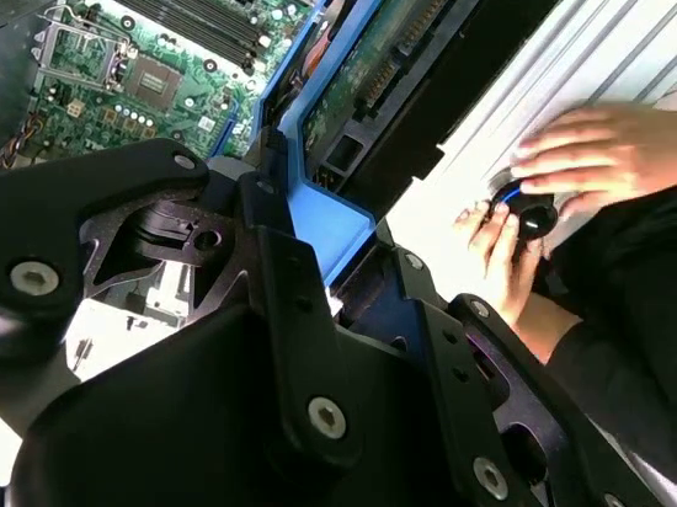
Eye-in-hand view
What would you say the width of the seated chip near (153, 84) is?
Options: 3.3 inches | 7.1 inches | 1.5 inches | 15.3 inches
1.5 inches
